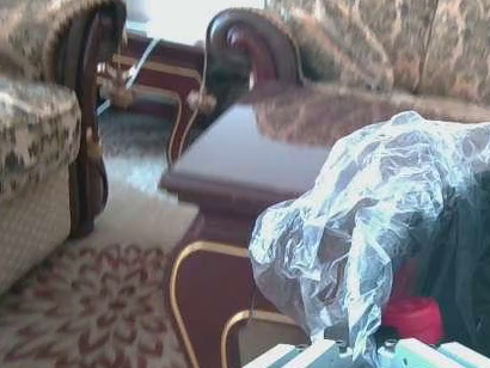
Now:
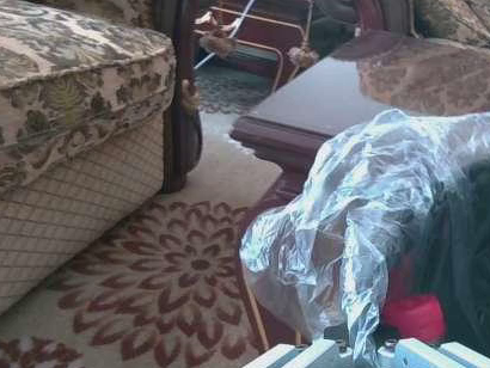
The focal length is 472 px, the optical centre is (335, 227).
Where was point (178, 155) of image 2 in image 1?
[84, 202]
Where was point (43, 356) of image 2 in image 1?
out of view
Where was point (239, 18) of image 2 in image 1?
[135, 68]
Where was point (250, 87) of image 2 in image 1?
[147, 130]
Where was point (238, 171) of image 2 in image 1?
[145, 213]
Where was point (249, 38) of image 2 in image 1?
[146, 87]
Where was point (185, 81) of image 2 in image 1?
[89, 131]
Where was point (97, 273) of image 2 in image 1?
[9, 323]
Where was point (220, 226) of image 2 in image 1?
[133, 268]
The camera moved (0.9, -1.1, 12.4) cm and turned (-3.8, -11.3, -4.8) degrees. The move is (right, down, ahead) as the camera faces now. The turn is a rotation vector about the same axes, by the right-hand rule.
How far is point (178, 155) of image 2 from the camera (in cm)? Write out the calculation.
Same point in image 1: (84, 202)
Lens distortion: small
Corrected for the turn = (84, 202) rotated by (3.8, 11.3, 4.8) degrees = (196, 158)
Disparity in x = 196 - 178 = 18 px
Pixels from centre = 196 - 335 = -139 px
Depth = (focal length × move right - pixels from centre × move ahead) / disparity = (472 × 0.9 - (-139) × 12.4) / 18 = (424.8 - (-1723.6)) / 18 = 2148.4 / 18 = 119.4 cm
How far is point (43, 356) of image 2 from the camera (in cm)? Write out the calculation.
Same point in image 1: out of view, so can't triangulate
Depth ≈ 76.3 cm
